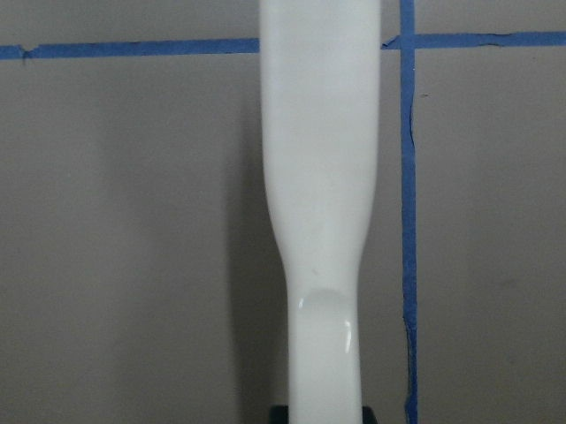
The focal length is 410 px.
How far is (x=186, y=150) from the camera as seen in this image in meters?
0.29

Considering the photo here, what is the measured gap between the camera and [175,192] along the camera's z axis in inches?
11.37

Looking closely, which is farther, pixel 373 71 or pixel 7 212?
pixel 7 212

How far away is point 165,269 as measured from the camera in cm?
29.1

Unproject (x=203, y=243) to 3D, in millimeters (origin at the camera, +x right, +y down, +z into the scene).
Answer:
(-57, 23, 290)

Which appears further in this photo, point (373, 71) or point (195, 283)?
point (195, 283)

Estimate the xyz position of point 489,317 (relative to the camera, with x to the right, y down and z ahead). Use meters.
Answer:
(0.147, 0.077, 0.293)

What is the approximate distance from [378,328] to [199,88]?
21.2 centimetres

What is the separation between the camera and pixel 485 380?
0.29m

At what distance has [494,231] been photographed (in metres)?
0.29

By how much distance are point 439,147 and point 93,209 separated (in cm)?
24.8

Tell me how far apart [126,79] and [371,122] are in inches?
8.26

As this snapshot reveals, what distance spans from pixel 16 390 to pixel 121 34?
0.872 feet

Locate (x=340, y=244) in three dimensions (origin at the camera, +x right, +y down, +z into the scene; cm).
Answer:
(1.9, 1.1, 13.7)

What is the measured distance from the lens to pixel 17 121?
286mm

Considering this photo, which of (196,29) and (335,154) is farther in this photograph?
(196,29)

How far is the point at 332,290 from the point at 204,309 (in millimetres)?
178

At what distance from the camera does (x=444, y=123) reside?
28.7cm

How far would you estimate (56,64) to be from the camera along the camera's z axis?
0.933 feet

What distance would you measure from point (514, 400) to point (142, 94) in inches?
13.55

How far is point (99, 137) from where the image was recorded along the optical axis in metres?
0.29
